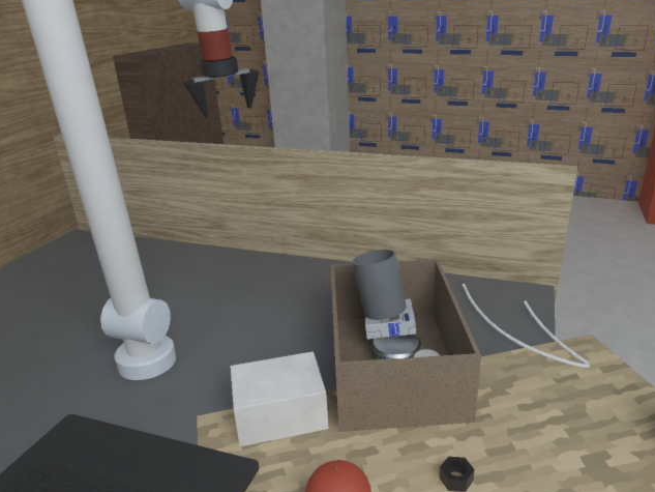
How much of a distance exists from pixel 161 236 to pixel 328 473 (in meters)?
1.008

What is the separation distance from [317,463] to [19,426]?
460 mm

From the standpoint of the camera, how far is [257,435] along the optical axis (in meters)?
0.759

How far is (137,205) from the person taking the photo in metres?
1.462

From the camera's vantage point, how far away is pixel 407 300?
3.163ft

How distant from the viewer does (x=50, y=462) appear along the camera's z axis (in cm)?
74.4

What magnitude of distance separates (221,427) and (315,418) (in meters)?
0.143

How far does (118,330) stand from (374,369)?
0.429 m

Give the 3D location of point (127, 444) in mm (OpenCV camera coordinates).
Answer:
(-278, 278, 764)

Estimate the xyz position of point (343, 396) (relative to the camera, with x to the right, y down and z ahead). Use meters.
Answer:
(0.022, 0.210, 0.748)

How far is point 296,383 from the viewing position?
0.772 meters

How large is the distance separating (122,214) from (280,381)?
1.108 feet

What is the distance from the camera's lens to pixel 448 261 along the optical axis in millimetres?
1216

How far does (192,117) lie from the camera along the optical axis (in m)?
2.326

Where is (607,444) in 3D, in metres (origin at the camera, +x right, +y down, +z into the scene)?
(0.389, 0.276, 0.718)

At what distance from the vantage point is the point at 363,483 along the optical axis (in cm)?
61.6

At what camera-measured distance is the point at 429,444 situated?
741mm

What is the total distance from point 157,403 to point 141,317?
0.137 metres
